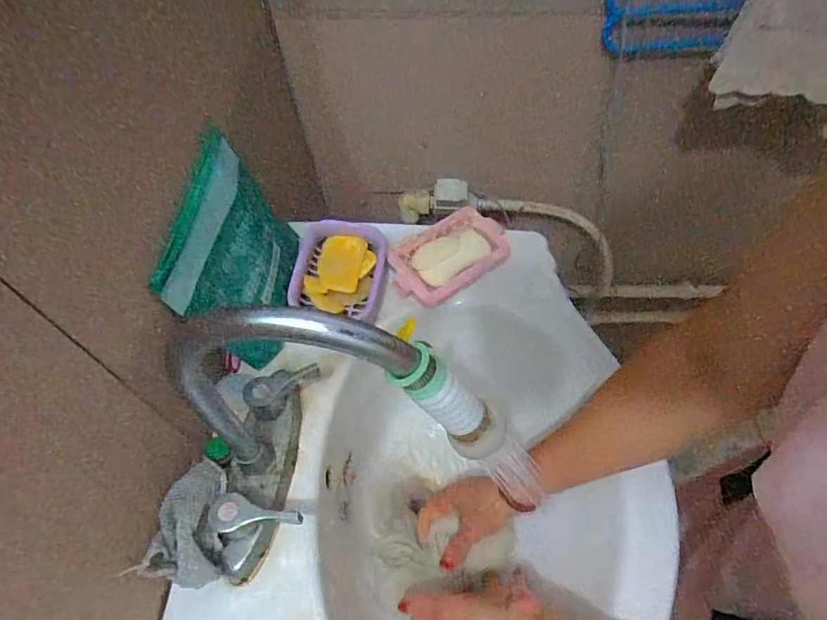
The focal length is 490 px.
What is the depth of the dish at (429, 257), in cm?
57.4
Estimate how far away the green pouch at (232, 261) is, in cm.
46.5
